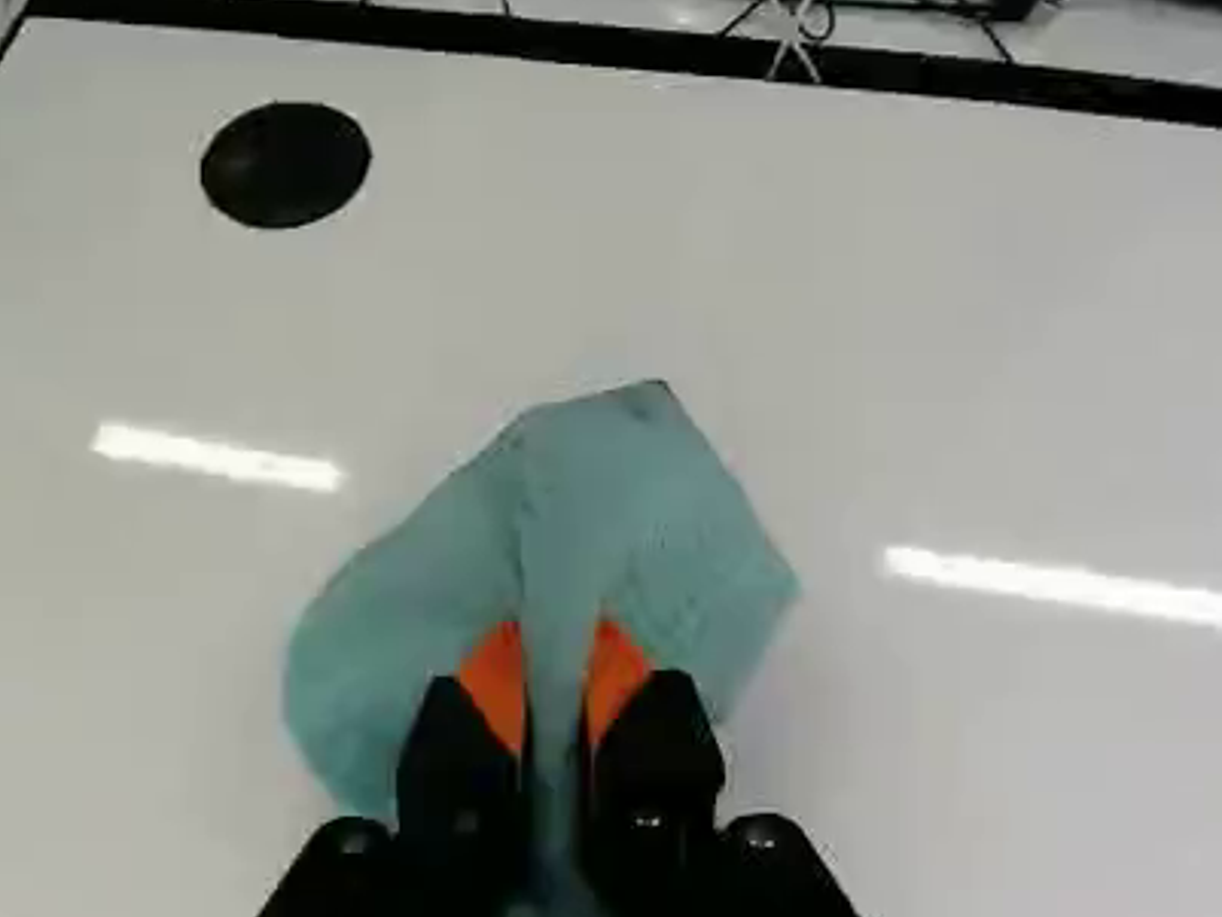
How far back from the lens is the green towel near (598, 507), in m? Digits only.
0.162

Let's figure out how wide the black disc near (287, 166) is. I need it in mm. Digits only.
86

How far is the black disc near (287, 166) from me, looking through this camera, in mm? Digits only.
380

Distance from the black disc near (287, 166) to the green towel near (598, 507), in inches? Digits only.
12.6

